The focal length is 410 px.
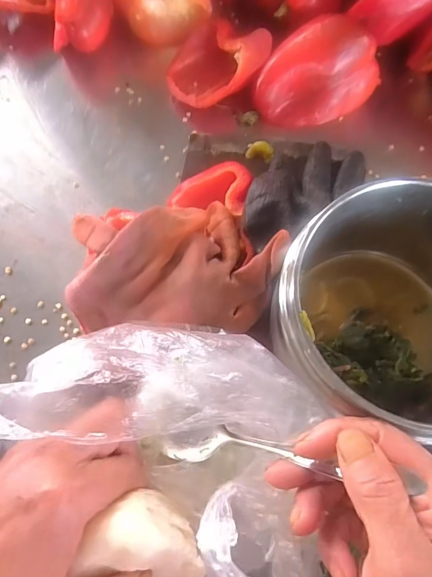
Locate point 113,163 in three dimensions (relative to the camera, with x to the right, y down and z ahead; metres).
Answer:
(-0.099, -0.121, 0.404)

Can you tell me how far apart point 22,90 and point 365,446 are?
45.9 cm

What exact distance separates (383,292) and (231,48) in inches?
10.87

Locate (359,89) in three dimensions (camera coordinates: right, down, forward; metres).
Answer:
(0.139, -0.192, 0.401)

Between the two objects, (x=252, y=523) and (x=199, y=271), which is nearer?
(x=252, y=523)

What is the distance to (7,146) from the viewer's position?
1.345 feet

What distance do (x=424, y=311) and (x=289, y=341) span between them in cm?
15.2

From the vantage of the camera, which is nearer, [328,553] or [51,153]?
[328,553]

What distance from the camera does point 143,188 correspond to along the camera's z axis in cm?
39.7

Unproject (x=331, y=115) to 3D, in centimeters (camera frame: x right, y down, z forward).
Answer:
(11.5, -17.2, 41.1)

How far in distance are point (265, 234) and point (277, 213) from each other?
18mm

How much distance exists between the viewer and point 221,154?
0.401m

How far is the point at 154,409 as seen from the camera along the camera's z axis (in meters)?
0.205

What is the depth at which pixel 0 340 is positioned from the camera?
1.149 ft

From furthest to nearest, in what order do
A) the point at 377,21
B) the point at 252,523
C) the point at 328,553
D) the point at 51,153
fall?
the point at 51,153
the point at 377,21
the point at 252,523
the point at 328,553

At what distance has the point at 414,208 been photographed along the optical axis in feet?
0.878

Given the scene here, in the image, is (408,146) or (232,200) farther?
(408,146)

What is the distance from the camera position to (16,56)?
455mm

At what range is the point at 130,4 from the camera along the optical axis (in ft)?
1.390

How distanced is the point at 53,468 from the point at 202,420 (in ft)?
0.241

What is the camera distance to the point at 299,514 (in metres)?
0.200

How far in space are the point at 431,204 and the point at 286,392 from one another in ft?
0.496

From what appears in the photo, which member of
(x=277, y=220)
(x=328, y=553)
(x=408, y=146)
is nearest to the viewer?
(x=328, y=553)
